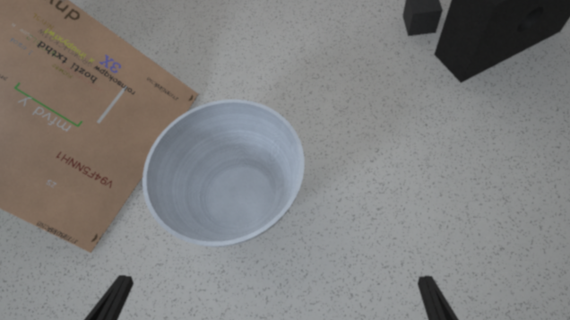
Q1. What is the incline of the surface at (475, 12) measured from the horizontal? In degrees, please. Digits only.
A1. 90

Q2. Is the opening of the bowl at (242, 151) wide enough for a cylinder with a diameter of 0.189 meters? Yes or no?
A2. No.

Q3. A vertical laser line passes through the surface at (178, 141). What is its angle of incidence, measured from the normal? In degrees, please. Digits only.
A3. 69

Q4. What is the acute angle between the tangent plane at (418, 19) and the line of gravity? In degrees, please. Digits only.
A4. 0

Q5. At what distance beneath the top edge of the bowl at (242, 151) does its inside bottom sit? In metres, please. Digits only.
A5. 0.057

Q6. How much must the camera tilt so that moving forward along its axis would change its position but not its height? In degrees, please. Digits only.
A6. 61

